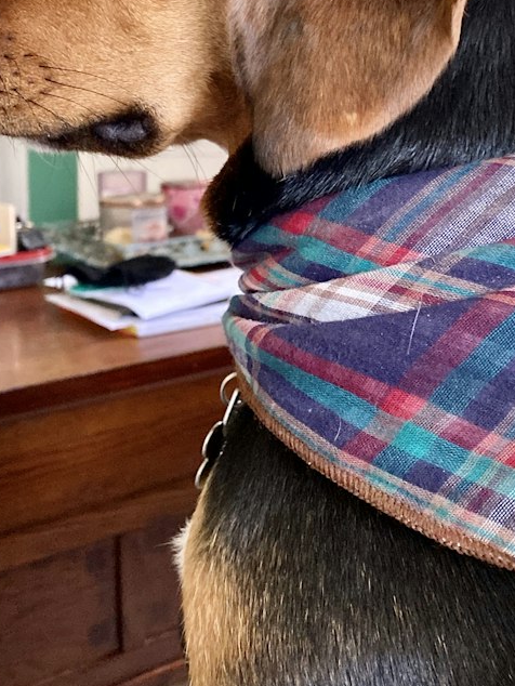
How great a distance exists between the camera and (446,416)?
2.11 ft

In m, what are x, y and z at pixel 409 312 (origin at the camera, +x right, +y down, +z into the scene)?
(0.10, -0.02, 0.67)

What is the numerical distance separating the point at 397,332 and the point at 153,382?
2.83ft

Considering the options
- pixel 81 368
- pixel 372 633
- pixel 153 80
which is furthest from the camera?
pixel 81 368

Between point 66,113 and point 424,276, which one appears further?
point 66,113

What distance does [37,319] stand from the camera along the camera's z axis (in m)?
1.69

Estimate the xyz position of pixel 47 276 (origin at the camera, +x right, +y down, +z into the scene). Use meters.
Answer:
(-0.42, -0.14, 2.00)

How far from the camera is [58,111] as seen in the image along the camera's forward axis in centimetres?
91

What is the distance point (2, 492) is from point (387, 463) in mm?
843

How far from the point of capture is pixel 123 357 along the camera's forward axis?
4.83ft

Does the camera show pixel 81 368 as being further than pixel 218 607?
Yes

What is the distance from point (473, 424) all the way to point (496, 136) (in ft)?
0.67

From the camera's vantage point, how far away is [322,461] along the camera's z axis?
26.4 inches

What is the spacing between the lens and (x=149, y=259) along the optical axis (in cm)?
178

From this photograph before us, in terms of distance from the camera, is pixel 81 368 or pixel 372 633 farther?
pixel 81 368

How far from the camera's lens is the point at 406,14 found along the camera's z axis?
0.64 meters

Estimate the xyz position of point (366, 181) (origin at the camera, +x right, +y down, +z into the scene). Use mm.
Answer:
(79, -117, 707)

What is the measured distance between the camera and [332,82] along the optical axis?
2.15ft

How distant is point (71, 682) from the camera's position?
1.53 metres

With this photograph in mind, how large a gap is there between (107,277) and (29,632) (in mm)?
615

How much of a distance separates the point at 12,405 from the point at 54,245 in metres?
0.79

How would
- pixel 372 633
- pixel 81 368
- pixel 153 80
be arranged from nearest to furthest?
pixel 372 633, pixel 153 80, pixel 81 368

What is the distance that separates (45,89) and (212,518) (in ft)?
1.39
